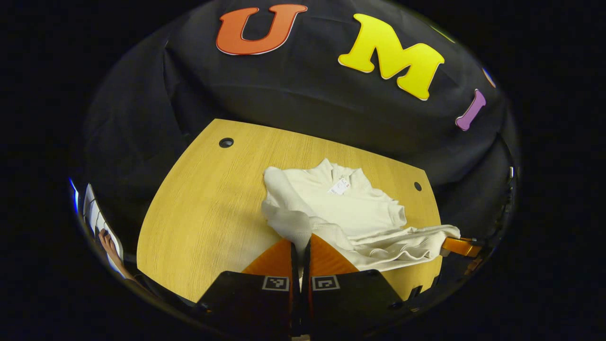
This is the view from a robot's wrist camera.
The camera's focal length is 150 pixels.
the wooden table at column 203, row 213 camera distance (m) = 0.310
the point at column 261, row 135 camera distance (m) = 0.526
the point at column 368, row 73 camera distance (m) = 0.327
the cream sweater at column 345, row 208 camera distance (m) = 0.397
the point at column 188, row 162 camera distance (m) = 0.389
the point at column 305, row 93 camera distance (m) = 0.427
